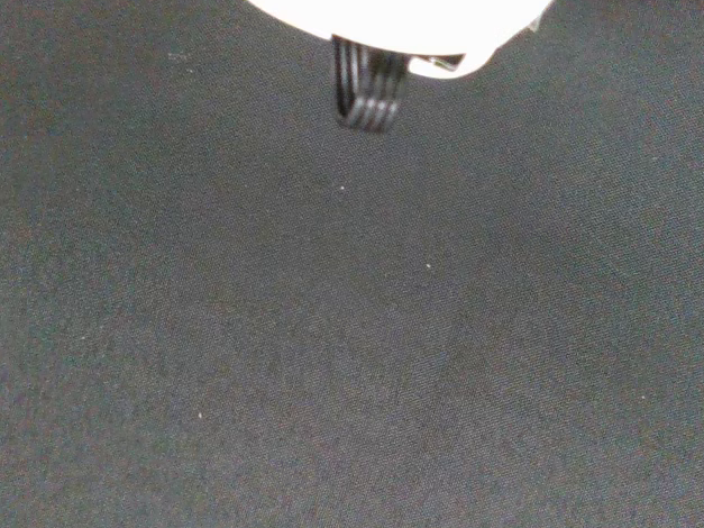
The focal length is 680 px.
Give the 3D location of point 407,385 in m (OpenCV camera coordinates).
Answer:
(0.017, 0.039, 0.218)

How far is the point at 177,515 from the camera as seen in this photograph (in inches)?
8.61

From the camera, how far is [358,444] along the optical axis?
0.218m

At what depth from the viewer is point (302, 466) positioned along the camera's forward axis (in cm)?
21.8

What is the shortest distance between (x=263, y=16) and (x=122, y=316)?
0.105 meters

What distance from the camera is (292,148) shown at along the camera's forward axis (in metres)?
0.218

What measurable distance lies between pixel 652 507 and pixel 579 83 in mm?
135

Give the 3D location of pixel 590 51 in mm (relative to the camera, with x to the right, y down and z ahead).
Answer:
(74, -67, 216)

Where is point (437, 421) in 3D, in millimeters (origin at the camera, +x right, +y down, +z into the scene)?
(27, 50, 218)

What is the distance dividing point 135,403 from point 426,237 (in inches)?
4.18

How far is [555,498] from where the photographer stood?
218 millimetres

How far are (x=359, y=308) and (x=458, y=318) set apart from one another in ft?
0.103

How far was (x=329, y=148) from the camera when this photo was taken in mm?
217

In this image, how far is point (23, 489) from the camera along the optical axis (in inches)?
8.63

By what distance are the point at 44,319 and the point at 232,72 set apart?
0.098m

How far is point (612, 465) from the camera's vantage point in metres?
0.218

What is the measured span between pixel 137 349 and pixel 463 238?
0.109m

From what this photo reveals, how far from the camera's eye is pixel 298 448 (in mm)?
218
